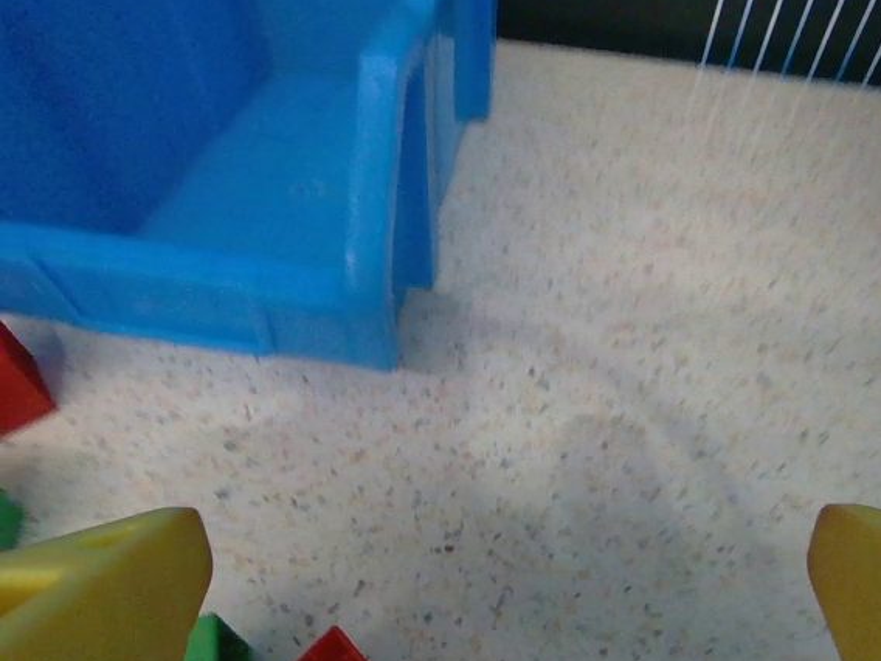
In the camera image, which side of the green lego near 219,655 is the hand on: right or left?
right
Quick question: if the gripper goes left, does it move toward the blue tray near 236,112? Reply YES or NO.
YES
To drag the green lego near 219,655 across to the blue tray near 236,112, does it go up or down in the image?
up
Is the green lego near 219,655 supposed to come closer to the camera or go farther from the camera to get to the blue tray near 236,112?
farther
